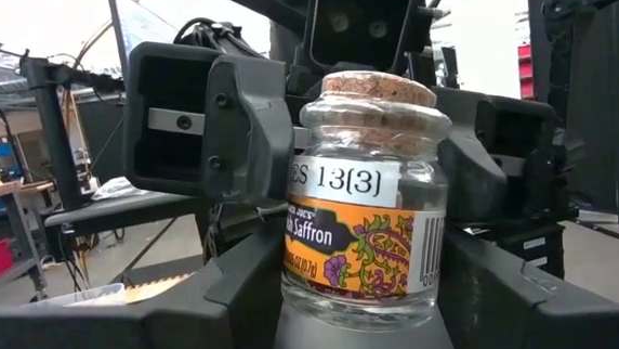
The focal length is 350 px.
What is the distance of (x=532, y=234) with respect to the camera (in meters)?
0.642

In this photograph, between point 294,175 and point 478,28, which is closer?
point 294,175

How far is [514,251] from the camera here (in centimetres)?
64.1

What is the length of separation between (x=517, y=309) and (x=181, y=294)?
0.196ft

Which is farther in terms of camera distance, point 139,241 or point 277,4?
point 139,241

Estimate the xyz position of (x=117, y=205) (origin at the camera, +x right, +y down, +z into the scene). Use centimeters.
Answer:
(-48.5, 7.8, 90.6)

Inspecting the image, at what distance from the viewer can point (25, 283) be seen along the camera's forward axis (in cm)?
290.7

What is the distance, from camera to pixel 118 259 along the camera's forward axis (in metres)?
3.360

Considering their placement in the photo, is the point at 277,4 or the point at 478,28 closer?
the point at 277,4

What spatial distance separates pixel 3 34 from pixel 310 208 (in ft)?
15.171

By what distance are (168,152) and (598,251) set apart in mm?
2590

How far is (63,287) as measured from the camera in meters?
2.935

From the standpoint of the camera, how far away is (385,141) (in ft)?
0.265

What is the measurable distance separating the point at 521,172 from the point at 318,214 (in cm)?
12.8

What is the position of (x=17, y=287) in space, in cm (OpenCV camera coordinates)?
(-228.1, 88.5, 283.6)

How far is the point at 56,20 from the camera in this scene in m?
3.392

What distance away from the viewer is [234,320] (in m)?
0.066

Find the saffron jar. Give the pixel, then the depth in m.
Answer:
(363, 199), 0.080 m
